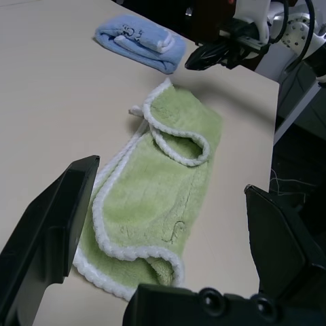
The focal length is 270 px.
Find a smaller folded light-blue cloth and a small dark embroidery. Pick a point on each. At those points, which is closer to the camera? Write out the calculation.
Smaller folded light-blue cloth: pixel (139, 42), depth ≈ 49.8 cm
Small dark embroidery: pixel (175, 232), depth ≈ 24.2 cm
Comparison: 24.2 < 49.8
Answer: small dark embroidery
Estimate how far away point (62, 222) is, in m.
0.08
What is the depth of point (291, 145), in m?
1.82
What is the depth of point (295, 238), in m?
0.09
